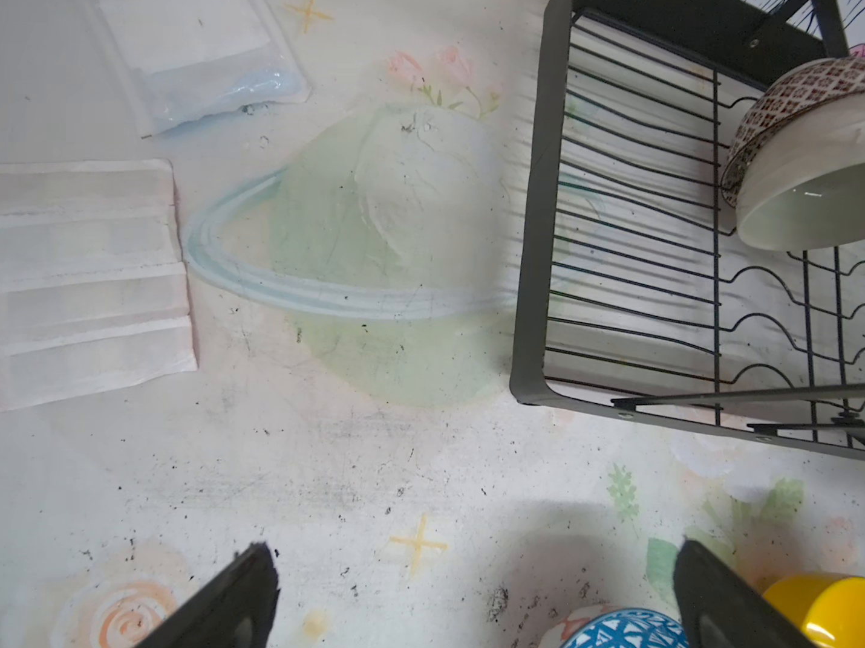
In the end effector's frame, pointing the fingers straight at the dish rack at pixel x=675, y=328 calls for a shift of 154 mm right and 45 mm down.
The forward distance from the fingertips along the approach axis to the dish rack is 215 mm.
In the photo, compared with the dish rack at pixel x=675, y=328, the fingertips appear lower.
